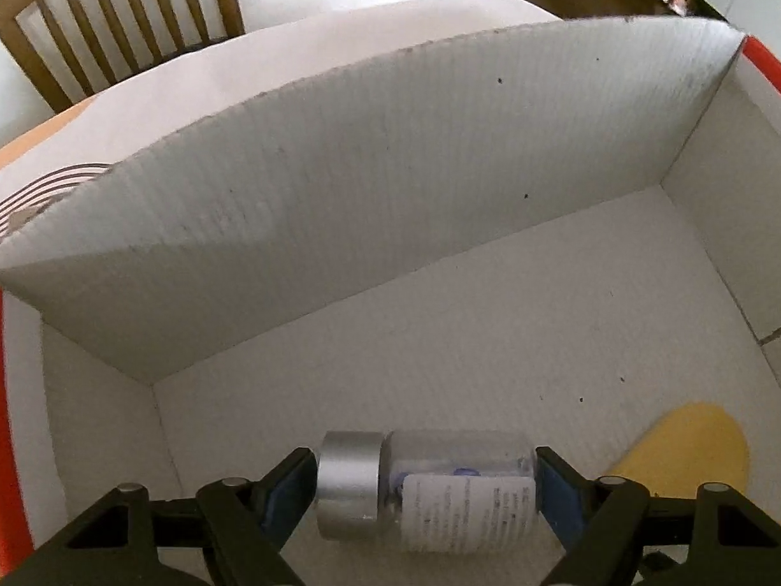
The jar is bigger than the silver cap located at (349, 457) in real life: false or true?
true

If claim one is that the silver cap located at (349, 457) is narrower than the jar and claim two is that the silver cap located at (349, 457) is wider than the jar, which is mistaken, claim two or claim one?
claim two

